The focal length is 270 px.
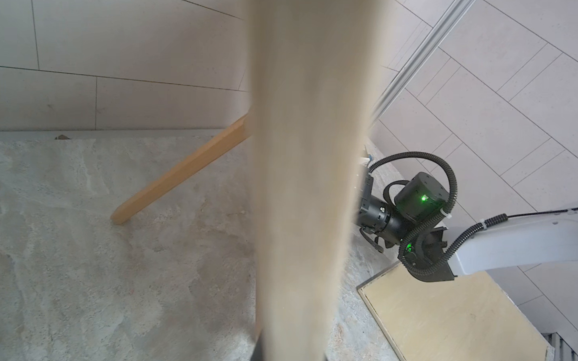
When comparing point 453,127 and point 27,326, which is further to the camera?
point 453,127

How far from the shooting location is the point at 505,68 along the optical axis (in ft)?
2.152

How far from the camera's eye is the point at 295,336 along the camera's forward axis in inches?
3.20

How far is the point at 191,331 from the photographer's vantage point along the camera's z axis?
0.282 metres

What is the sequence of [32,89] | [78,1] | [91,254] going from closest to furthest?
[91,254] → [78,1] → [32,89]

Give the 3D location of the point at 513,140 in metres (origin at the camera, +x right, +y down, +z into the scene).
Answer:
(0.556, -0.092, 0.668)

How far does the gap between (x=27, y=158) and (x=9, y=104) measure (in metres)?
0.078

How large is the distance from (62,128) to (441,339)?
65.9 centimetres

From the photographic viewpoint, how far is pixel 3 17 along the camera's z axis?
11.04 inches

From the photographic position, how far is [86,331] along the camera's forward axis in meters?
0.241

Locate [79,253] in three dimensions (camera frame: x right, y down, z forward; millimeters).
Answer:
(-214, 69, 273)

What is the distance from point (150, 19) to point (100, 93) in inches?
4.80

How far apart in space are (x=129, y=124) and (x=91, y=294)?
0.261 meters

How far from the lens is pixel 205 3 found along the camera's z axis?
0.379m

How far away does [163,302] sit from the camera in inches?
11.20

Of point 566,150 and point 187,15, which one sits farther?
point 566,150

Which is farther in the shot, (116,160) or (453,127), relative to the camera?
(453,127)

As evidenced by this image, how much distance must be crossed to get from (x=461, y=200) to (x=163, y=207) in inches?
30.40

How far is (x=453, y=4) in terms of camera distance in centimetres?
68.8

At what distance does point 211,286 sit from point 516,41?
82.5 cm

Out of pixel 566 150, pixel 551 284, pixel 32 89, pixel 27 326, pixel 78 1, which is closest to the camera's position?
pixel 27 326

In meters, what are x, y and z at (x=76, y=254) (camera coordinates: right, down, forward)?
(-0.216, 0.070, 0.272)

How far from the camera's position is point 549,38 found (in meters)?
0.599
